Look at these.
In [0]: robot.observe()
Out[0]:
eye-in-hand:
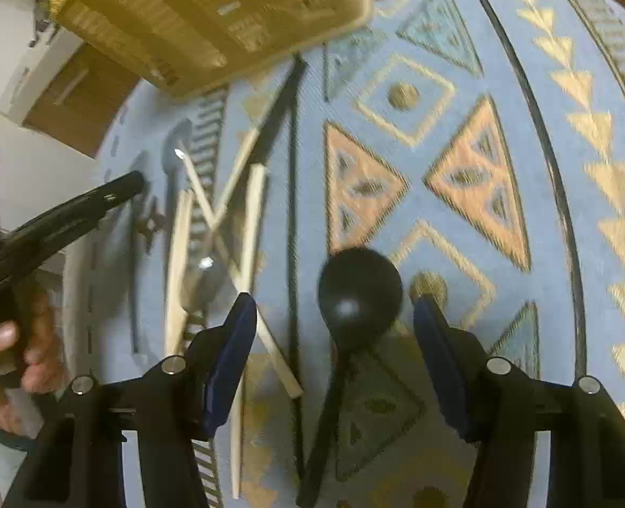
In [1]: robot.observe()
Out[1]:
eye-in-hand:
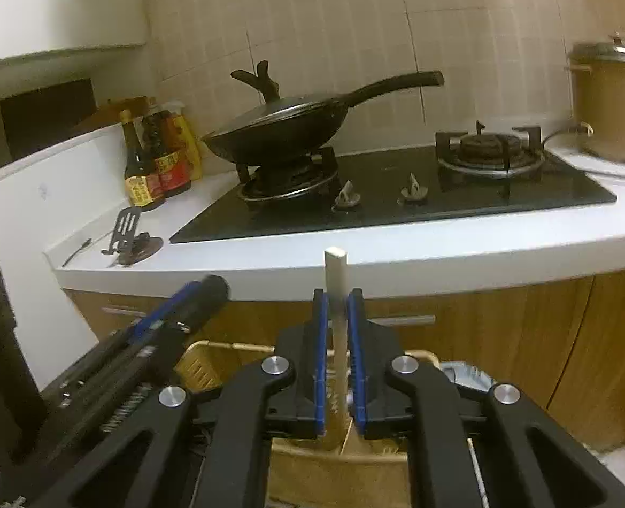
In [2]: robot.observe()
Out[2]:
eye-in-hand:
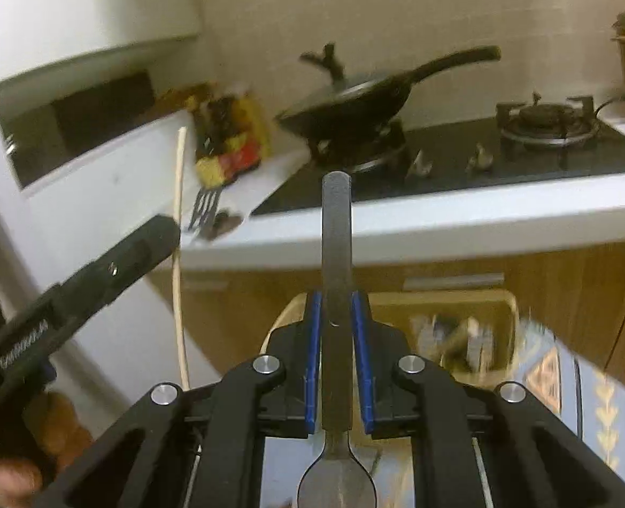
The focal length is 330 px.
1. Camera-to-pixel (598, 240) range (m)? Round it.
about 0.29 meters
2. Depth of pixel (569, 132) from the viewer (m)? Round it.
about 0.42 meters
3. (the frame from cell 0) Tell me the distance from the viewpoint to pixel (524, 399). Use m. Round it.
about 0.06 meters
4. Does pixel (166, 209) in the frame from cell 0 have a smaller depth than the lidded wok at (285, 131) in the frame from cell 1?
yes
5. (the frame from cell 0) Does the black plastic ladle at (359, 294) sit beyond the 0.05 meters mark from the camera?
yes
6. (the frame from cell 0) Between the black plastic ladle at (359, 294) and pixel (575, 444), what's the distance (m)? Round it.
about 0.10 meters
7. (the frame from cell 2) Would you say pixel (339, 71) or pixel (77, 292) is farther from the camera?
pixel (339, 71)
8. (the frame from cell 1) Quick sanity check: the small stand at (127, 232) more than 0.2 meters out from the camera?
yes
